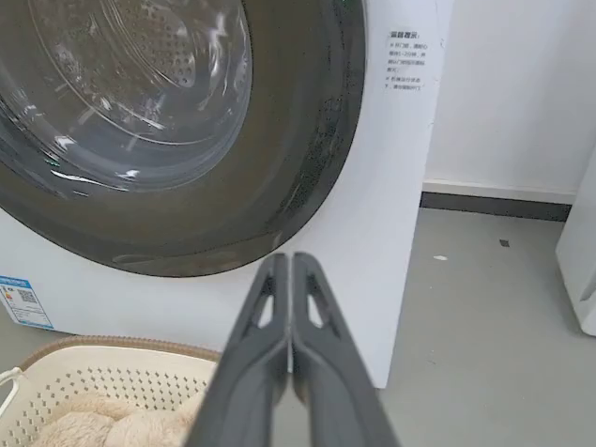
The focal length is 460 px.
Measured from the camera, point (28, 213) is 535 mm away.
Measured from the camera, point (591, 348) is 732 mm away.
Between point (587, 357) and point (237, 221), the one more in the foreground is point (237, 221).
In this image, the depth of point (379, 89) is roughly 398 mm.
